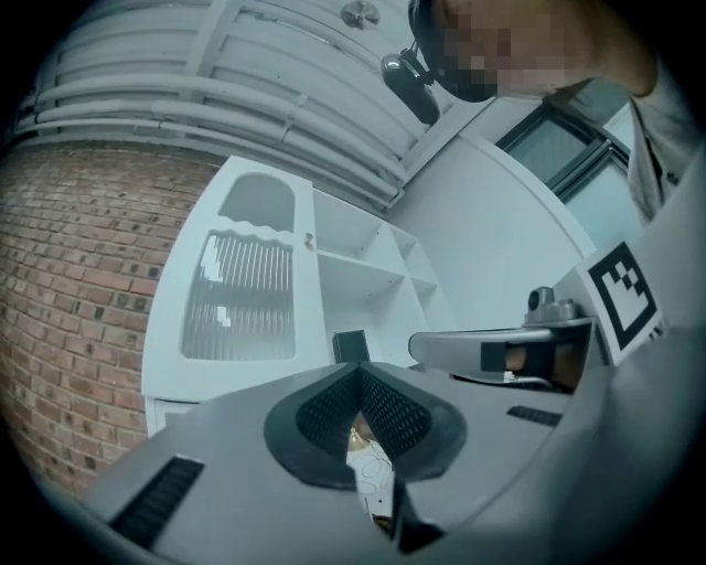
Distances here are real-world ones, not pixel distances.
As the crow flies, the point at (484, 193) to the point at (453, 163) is 42.0 cm.
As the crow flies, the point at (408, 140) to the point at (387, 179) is 49.0 cm.
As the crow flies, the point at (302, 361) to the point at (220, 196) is 40.8 cm.
